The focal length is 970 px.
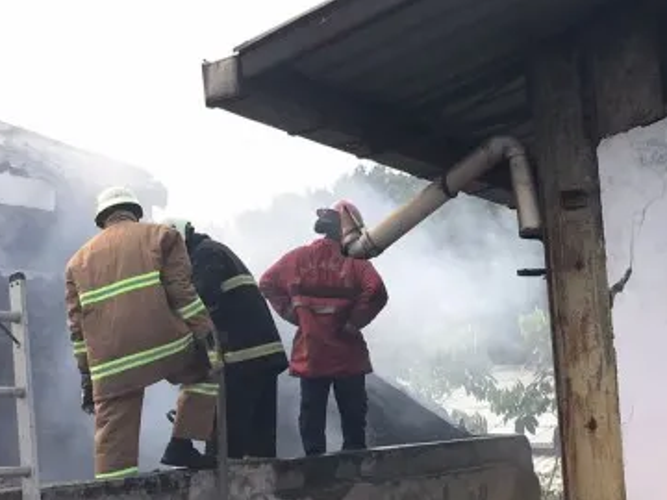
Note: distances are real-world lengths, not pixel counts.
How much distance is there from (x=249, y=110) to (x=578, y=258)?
1.76 m

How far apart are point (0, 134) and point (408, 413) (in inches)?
315

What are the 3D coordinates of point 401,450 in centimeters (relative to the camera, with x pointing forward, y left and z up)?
(628, -43, -129)

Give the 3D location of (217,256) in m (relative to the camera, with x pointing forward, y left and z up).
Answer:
(6.01, 0.72, -0.04)

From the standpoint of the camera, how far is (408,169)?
649cm

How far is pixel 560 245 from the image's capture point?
4.85 meters

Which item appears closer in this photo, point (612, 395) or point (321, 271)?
point (612, 395)

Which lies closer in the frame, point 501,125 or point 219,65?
point 219,65

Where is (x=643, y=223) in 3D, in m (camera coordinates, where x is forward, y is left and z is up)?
(4.57, -1.43, 0.12)

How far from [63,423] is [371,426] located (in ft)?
10.6

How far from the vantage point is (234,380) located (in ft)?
19.3

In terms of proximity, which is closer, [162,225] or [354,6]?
[354,6]

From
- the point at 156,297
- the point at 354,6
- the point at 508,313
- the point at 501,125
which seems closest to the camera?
the point at 354,6

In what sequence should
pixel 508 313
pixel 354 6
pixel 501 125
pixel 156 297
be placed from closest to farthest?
pixel 354 6, pixel 156 297, pixel 501 125, pixel 508 313

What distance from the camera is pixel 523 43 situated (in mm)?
5075

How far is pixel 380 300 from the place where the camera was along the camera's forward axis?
22.6 feet

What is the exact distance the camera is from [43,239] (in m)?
11.2

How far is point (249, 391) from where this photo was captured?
5913 mm

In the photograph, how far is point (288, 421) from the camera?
10544mm

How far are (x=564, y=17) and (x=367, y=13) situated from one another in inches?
45.4

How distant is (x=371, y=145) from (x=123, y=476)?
91.9 inches

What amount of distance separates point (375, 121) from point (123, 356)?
1969 mm

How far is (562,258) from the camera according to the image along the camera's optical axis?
4845 mm
